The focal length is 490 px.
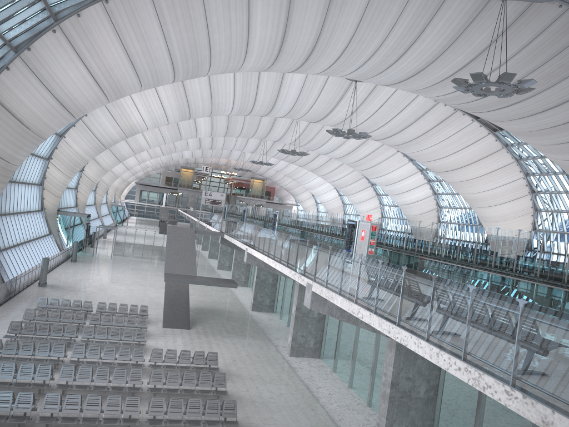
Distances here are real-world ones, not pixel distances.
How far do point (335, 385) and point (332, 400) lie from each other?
185cm

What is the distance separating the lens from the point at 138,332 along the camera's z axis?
2139 cm

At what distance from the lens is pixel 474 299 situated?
267 inches

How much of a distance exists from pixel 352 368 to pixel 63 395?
10958 mm

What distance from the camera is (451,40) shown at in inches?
1120

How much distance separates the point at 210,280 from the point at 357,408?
9.95 metres

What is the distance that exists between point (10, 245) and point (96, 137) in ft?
44.8

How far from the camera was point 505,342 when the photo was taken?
6093 millimetres

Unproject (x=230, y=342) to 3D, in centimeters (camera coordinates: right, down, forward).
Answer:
(-267, 644, 2458)

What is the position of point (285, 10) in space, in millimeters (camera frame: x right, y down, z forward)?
(72, -10515, 25512)

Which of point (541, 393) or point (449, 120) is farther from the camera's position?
point (449, 120)

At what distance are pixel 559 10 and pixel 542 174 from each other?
2551 cm

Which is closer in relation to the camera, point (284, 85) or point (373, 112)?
point (284, 85)

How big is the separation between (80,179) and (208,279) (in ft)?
136

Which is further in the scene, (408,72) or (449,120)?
(449,120)

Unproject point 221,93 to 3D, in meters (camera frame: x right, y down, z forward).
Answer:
(-5.63, -10.70, 44.03)

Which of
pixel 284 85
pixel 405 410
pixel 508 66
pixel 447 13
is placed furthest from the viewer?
pixel 284 85

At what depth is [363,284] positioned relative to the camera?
33.9ft

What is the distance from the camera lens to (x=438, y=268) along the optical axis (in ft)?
52.8

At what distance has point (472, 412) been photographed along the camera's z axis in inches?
513

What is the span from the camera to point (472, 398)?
1312 cm

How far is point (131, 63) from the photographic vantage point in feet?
85.4

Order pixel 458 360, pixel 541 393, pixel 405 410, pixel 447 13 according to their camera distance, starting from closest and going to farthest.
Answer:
pixel 541 393 < pixel 458 360 < pixel 405 410 < pixel 447 13
